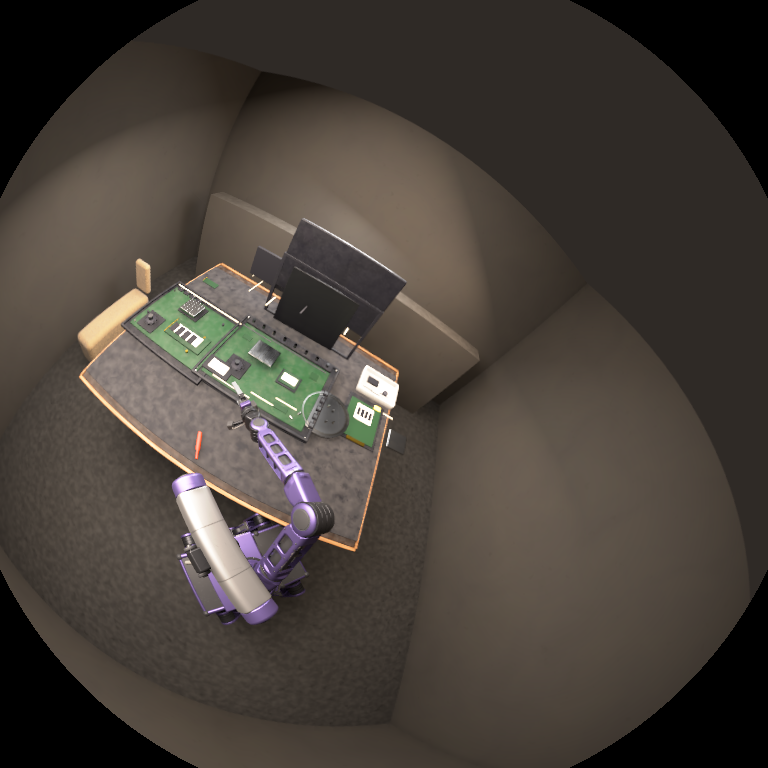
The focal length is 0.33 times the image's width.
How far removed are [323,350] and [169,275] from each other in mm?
2265

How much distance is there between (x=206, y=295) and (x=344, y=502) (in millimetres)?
1566

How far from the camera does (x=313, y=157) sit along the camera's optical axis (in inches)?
62.00

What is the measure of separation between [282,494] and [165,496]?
1023 mm

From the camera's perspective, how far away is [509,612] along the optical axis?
1.01 m

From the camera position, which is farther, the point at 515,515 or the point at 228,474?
the point at 515,515

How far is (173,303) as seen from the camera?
1165mm

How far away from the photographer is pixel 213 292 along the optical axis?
142.1 centimetres

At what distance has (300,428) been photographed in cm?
127.3

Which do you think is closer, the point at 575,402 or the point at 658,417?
the point at 658,417

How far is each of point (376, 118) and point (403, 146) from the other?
0.36m

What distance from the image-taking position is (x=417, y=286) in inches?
91.51

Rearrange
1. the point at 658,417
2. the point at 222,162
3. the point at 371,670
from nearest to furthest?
the point at 658,417 → the point at 371,670 → the point at 222,162

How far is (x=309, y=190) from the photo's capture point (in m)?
1.80

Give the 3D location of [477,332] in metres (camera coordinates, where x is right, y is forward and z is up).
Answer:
(0.975, 2.526, 0.537)

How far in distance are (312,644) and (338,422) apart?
1645 mm

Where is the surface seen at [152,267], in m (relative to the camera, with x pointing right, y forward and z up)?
(-2.436, 1.721, 1.226)

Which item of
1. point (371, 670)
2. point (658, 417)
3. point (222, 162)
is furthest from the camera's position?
point (222, 162)

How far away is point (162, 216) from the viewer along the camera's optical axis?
1.42 m

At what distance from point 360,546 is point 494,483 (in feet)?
3.90

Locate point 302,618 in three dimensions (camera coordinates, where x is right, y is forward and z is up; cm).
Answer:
(-56.0, 118.1, -161.2)

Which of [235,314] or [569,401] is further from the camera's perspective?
[569,401]

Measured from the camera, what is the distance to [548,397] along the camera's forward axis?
1.79 meters
